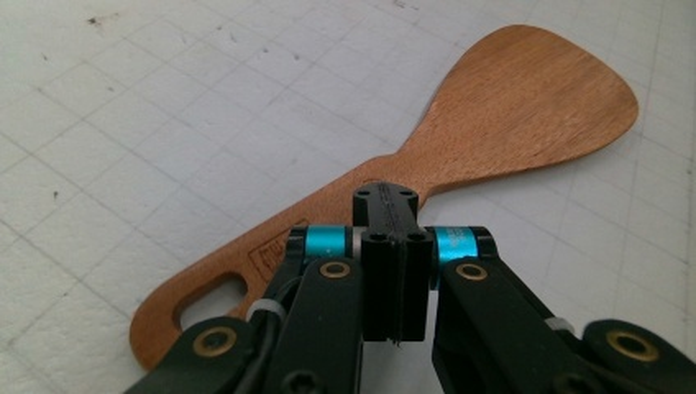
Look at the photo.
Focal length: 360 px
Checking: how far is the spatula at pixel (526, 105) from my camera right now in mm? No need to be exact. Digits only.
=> 155
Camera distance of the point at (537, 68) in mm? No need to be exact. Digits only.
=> 169
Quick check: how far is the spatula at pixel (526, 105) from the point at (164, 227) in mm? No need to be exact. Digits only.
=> 150
